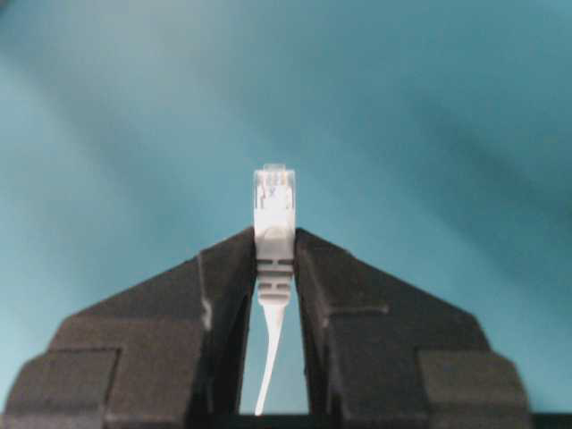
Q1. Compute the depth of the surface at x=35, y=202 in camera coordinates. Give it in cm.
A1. 28.1 centimeters.

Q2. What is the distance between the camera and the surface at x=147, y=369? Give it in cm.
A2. 7.3 centimeters.

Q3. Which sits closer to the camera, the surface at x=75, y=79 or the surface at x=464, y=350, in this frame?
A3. The surface at x=464, y=350.

